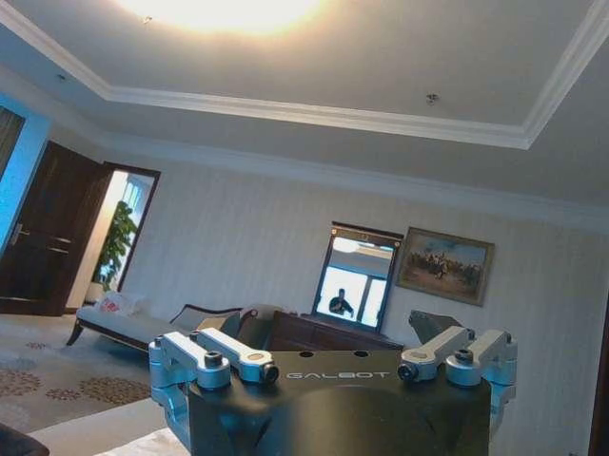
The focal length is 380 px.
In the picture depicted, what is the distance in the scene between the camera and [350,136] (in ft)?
10.672

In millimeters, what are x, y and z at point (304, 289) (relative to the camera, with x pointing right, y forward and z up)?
(-8, 3852, -583)

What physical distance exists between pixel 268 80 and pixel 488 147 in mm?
1765

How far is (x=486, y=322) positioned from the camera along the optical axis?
3331mm

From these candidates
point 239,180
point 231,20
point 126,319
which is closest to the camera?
point 231,20

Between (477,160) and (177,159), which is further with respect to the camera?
(177,159)

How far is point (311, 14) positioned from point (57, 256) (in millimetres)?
4194

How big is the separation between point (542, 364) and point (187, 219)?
12.617 ft

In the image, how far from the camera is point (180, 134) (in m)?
4.341

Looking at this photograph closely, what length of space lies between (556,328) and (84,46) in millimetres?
4684

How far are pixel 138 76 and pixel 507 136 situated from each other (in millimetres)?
3175

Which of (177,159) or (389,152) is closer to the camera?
(389,152)

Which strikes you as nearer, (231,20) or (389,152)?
(231,20)

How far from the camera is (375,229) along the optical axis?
3.755 metres

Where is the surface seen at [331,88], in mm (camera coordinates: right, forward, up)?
(202, 2808, 1083)

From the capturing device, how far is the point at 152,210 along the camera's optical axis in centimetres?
457.7

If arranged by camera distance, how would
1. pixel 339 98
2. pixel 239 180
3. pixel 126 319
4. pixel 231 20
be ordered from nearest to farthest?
1. pixel 231 20
2. pixel 339 98
3. pixel 126 319
4. pixel 239 180

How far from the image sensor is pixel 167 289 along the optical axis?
4262 mm

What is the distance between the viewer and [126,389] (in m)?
2.912

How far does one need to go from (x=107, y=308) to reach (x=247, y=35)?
2.875 m

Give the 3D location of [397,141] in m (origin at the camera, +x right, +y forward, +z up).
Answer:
(0.769, 3.105, 0.762)

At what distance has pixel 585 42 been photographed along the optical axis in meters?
1.763

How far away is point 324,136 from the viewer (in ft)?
11.106
